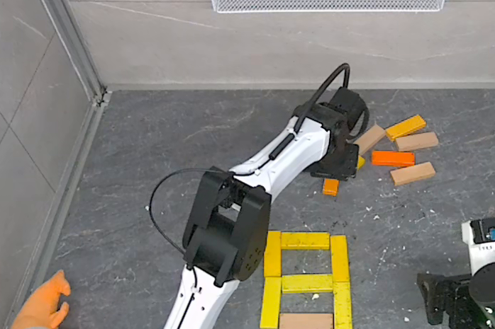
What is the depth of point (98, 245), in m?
0.97
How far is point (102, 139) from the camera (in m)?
1.14
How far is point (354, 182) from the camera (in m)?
1.06
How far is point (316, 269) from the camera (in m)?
0.94
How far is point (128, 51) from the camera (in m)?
1.19
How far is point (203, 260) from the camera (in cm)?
65.4
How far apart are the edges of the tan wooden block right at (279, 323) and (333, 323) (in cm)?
9.0
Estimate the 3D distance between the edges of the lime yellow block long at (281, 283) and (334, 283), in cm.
9.4
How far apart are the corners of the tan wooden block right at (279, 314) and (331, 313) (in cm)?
8.8
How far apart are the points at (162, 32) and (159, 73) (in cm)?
13.1
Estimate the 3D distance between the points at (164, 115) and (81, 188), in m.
0.23
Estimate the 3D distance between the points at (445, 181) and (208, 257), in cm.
57.8
